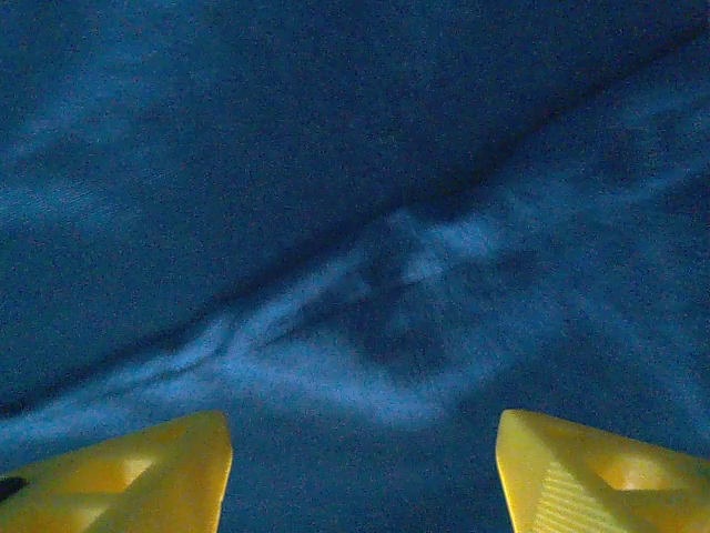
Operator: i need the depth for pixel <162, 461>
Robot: 6.9 centimeters from the camera.
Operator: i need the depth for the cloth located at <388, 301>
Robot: 12.2 centimeters from the camera.
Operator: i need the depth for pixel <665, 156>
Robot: 10.0 centimeters from the camera.
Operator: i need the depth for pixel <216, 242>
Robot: 12.5 centimeters from the camera.
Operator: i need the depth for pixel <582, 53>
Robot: 9.7 centimeters from the camera.
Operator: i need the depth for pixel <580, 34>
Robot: 9.6 centimeters from the camera.
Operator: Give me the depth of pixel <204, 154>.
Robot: About 11.7 centimeters.
